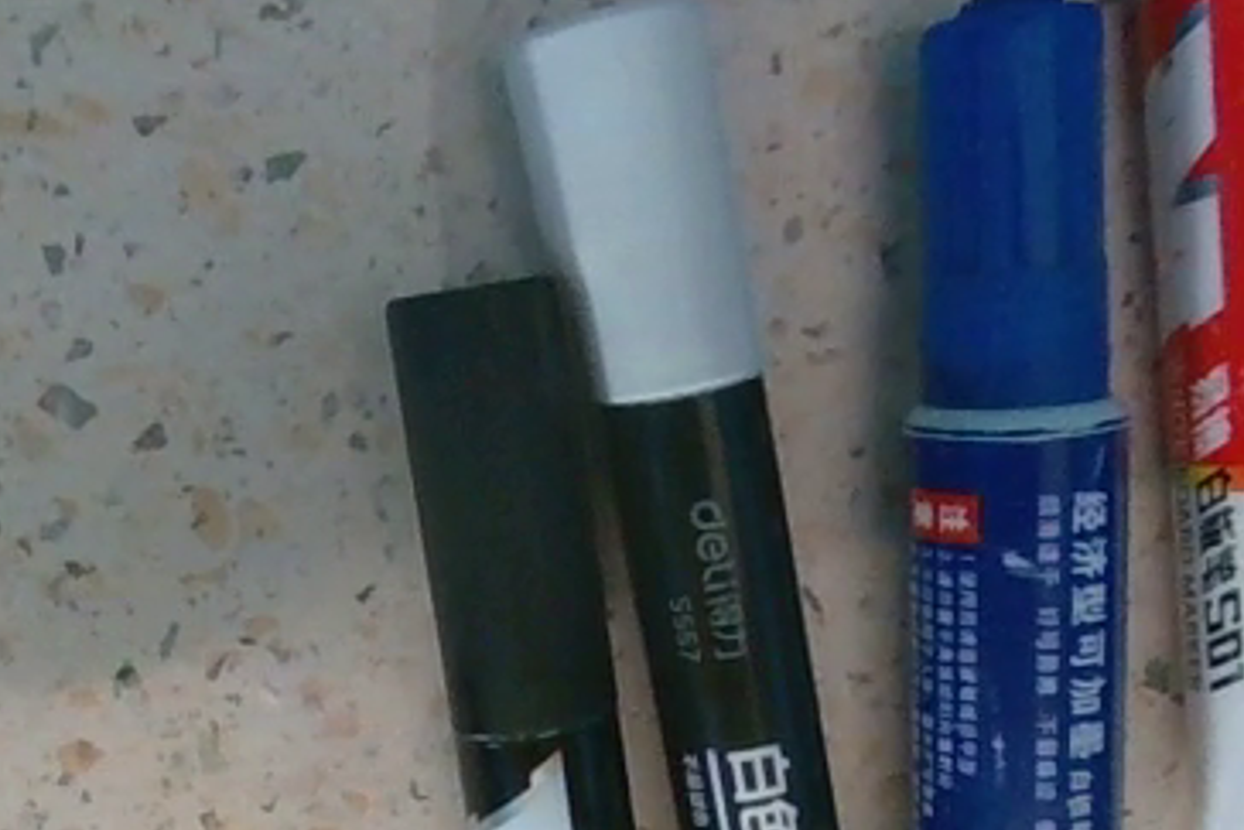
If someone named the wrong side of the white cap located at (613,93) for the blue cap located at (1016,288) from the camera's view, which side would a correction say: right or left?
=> right
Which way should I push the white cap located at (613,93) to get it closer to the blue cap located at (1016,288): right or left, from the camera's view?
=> right
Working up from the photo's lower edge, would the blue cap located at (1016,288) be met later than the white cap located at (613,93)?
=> no
